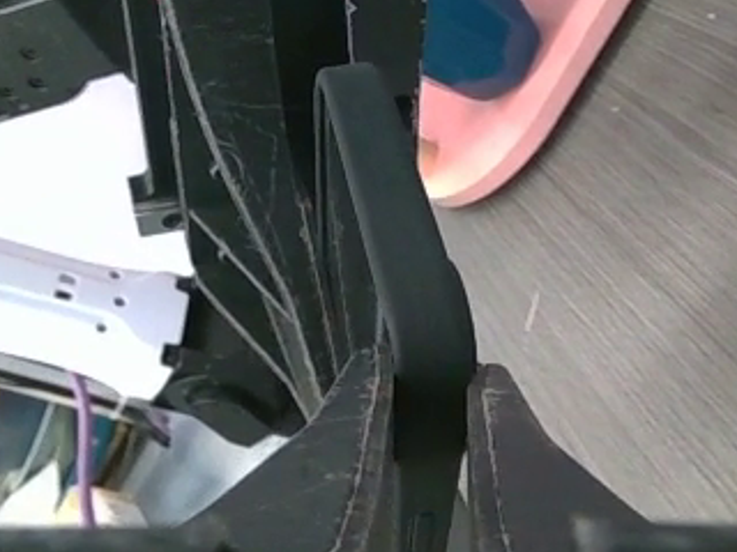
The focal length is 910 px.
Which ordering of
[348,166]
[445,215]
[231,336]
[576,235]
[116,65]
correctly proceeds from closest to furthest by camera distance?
[348,166]
[116,65]
[576,235]
[231,336]
[445,215]

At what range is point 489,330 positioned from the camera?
21.01 inches

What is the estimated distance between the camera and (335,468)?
94 mm

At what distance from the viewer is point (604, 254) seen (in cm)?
47.1

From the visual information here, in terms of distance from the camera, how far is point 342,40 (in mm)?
219

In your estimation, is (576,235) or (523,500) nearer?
(523,500)

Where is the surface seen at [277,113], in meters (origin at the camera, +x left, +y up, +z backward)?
(0.021, 0.037, -0.210)

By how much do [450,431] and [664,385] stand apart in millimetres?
296

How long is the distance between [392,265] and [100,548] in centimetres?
10.4

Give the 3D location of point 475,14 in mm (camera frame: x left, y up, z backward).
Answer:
(-62, 149, -509)

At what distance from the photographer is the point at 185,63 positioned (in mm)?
203

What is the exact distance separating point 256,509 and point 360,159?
79mm

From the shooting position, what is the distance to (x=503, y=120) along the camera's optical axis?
0.549 metres

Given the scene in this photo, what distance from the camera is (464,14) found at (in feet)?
1.658

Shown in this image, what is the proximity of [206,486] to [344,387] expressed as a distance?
709 mm

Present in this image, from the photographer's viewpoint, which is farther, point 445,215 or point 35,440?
point 35,440

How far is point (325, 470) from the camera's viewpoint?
3.71 inches

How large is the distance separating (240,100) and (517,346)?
0.330 metres

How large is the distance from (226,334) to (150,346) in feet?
0.142

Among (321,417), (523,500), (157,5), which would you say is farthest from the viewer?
(157,5)

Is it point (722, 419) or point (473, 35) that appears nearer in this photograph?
point (722, 419)

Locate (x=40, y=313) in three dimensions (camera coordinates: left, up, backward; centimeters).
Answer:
(17.4, -2.0, -49.8)

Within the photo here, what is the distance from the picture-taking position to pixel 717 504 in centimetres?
35.8
